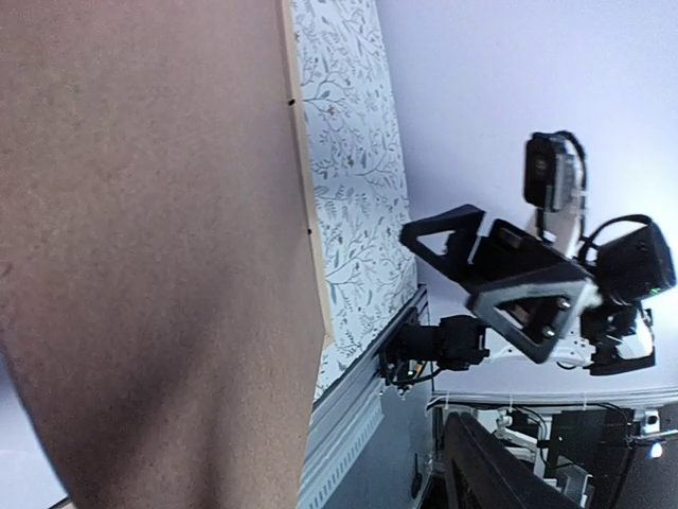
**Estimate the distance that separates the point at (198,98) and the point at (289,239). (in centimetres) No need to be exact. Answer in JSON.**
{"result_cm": 15}

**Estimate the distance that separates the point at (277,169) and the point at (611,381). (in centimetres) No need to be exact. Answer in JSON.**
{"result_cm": 83}

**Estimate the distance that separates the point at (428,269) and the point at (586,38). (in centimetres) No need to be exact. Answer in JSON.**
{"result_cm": 63}

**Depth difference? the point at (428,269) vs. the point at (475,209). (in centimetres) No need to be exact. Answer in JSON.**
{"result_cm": 51}

